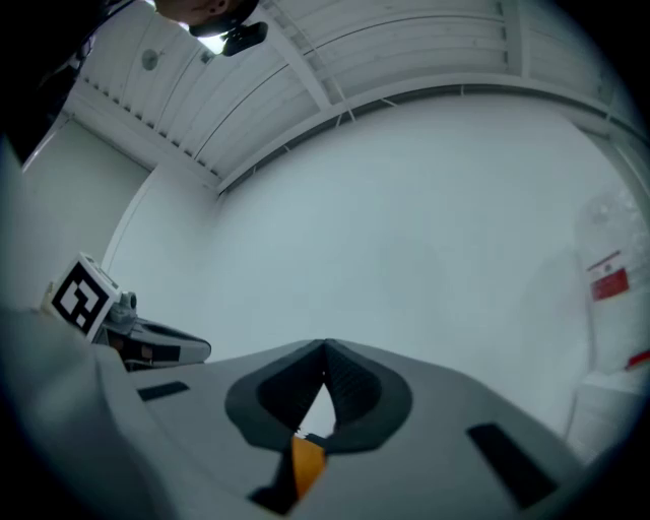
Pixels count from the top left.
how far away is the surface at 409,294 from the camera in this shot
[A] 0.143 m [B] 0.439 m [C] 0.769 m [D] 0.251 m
[B] 0.439 m
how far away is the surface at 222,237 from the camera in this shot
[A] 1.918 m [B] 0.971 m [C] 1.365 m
[C] 1.365 m
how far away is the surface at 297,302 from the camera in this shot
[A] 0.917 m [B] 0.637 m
[B] 0.637 m
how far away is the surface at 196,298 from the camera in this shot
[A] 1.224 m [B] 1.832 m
[A] 1.224 m
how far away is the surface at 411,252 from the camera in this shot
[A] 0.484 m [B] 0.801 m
[A] 0.484 m
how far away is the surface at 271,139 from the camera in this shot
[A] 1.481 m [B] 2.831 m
[A] 1.481 m
